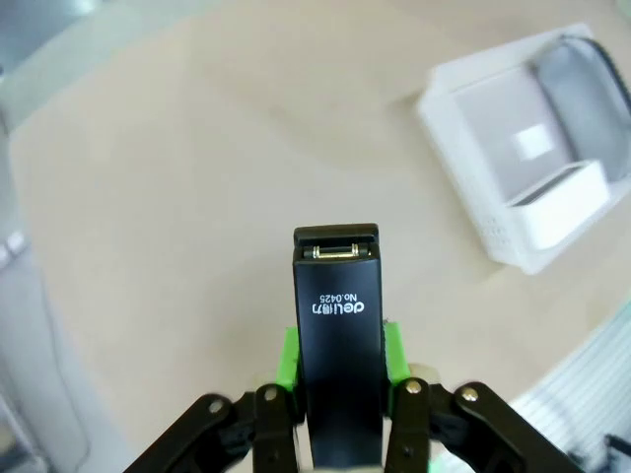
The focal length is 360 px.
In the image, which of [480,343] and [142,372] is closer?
[142,372]

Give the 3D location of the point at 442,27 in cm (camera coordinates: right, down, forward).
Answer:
(15.9, -26.9, 37.2)

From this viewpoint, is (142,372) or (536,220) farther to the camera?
(142,372)

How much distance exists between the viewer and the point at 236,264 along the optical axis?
1.130 ft

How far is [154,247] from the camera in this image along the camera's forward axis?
33.7 cm

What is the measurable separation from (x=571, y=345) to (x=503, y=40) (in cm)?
41.8

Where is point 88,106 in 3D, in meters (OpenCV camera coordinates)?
(-0.262, -0.156, 0.333)

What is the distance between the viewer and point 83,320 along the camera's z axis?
32.8cm

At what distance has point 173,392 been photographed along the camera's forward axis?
334mm

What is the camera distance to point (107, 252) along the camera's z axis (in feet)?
1.091

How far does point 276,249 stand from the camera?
0.348 metres

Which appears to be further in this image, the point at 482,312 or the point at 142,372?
the point at 482,312

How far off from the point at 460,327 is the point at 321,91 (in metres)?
0.296

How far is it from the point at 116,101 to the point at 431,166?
35.6cm

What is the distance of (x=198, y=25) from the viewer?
0.346 metres

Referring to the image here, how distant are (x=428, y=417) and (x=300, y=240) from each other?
64 mm

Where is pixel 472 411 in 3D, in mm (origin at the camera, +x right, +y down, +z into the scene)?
(44, 47, 85)

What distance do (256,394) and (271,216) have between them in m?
0.261

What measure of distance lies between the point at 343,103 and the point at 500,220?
0.649ft

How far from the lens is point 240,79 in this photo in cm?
34.9

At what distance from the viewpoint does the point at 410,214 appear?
361 millimetres
